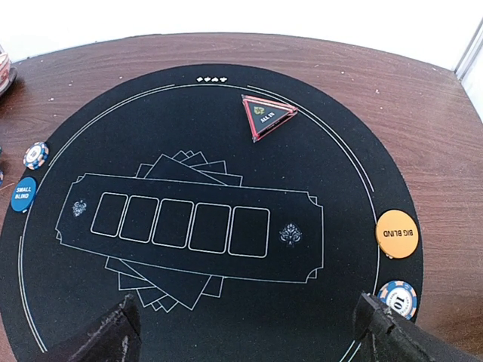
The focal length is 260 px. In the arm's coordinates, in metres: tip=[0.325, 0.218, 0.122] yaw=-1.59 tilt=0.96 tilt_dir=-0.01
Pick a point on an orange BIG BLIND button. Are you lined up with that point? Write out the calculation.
Orange BIG BLIND button: pixel (396, 230)
Spot straight below the gripper: (253, 318)
Offset right in the image ≈ 0.141 m
Offset up in the image ≈ 0.066 m
Image right, in the arm's axes = (cos(yaw), sin(yaw)) = (cos(-1.59), sin(-1.59)) = (-0.019, -1.000)
Image up, in the arm's axes = (-sin(yaw), cos(yaw)) = (1.000, -0.019)
Move = offset right * image right + offset up * image up = 0.141 * (-0.019, -1.000) + 0.066 * (1.000, -0.019) = (0.063, -0.142) m
Target = tip + move = (0.325, 0.218) + (0.063, -0.142) = (0.388, 0.076) m
Distance to move = sqrt(0.063^2 + (-0.142)^2) = 0.155 m
Lined up (within 0.02 m)? 0.155 >= 0.02, so no
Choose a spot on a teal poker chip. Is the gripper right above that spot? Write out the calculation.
Teal poker chip: pixel (398, 294)
Spot straight below the gripper: (253, 318)
Offset right in the image ≈ 0.128 m
Offset up in the image ≈ 0.005 m
Image right, in the arm's axes = (cos(yaw), sin(yaw)) = (cos(-1.59), sin(-1.59)) = (-0.019, -1.000)
Image up, in the arm's axes = (-sin(yaw), cos(yaw)) = (1.000, -0.019)
Move = offset right * image right + offset up * image up = 0.128 * (-0.019, -1.000) + 0.005 * (1.000, -0.019) = (0.003, -0.128) m
Target = tip + move = (0.325, 0.218) + (0.003, -0.128) = (0.328, 0.090) m
Distance to move = sqrt(0.003^2 + (-0.128)^2) = 0.128 m
Lined up (within 0.02 m)? 0.128 >= 0.02, so no
